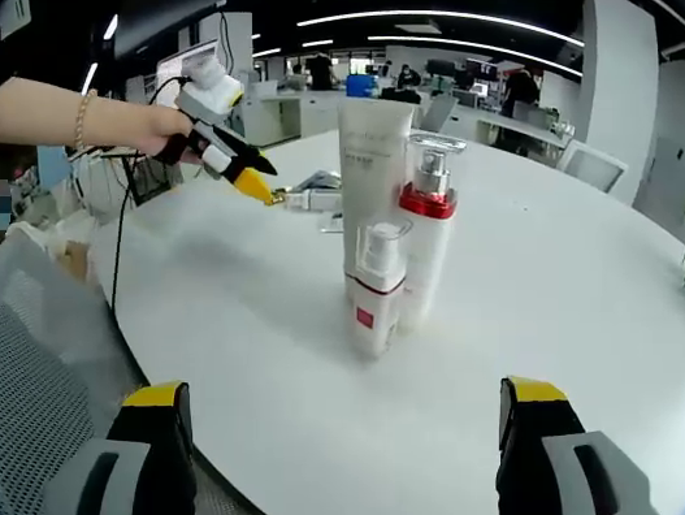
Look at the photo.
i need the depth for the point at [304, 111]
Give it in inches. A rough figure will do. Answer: Roughly 111 inches from the viewpoint.
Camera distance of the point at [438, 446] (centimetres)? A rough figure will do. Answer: I'd estimate 16 centimetres.
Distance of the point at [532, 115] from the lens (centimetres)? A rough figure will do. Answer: Estimated at 260 centimetres.
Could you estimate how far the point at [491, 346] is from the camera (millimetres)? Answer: I'd estimate 224 millimetres.
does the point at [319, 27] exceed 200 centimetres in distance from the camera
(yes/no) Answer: yes
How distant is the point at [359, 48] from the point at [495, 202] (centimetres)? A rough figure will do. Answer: approx 590 centimetres
